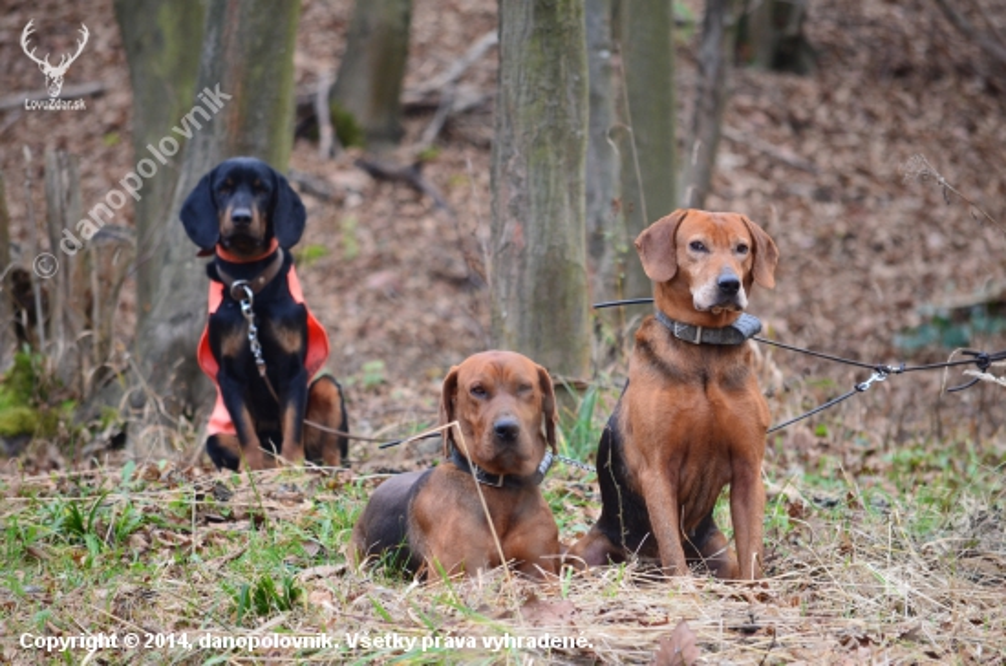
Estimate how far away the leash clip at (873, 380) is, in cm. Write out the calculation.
Endpoints: (856, 389), (886, 372)
Actual size ≈ 17.5 cm
Size in the image = sqrt((886 - 856)^2 + (389 - 372)^2) = 34 px
Focal length ≈ 1120 px
Depth = focal length * actual size / size in the image = 1120 * 17.5 / 34 = 576.5 cm
